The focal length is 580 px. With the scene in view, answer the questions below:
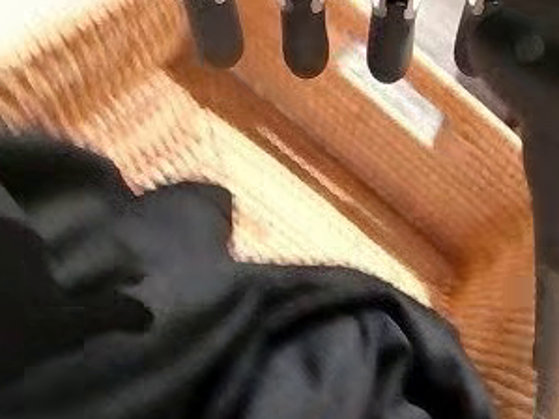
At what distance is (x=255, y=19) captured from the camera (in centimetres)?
36.4

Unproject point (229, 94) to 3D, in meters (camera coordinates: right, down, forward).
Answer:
(-0.032, -0.077, 0.395)

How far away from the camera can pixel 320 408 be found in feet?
0.66

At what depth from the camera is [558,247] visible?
0.213ft

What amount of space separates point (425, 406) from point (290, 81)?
0.753 ft

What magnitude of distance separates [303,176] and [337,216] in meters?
0.03

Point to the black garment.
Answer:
(100, 403)

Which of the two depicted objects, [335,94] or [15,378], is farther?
[335,94]

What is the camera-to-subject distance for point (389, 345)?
0.722 feet

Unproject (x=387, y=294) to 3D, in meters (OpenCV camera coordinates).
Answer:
(0.044, 0.034, 0.231)

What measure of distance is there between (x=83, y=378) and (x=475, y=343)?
213 mm

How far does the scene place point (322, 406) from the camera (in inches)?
7.94

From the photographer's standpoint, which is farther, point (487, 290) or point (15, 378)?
point (487, 290)

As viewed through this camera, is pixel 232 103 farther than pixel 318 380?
Yes

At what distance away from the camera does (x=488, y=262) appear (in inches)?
14.32

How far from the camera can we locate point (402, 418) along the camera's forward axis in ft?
0.71

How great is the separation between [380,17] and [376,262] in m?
0.24

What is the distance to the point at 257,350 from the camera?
0.685ft
